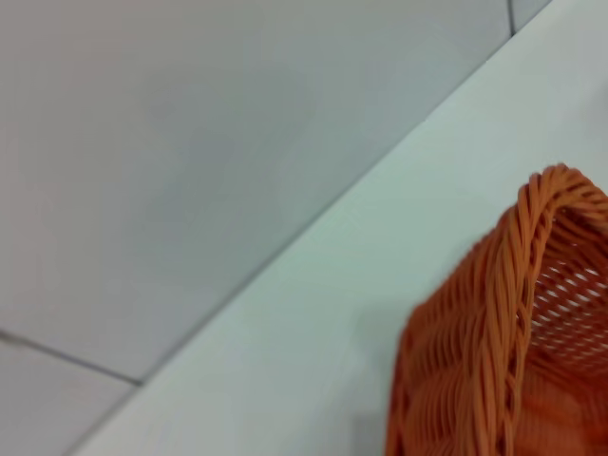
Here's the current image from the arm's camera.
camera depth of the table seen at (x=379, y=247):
43.4 cm
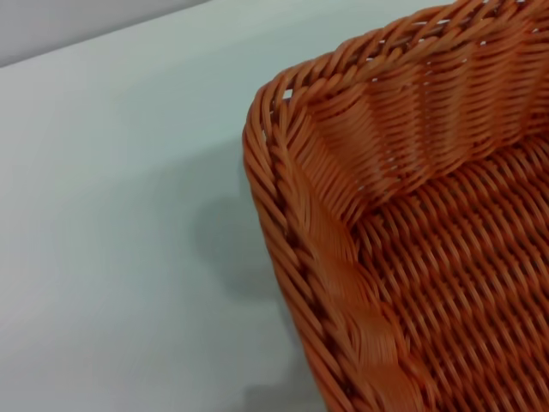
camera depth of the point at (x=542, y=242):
23.8 cm
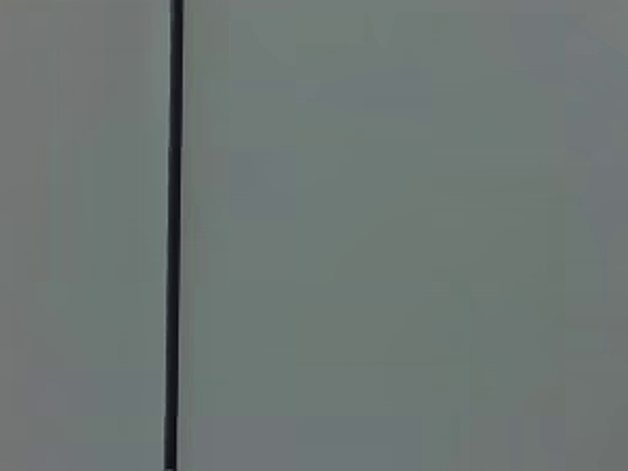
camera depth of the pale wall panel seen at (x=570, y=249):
41.8 cm
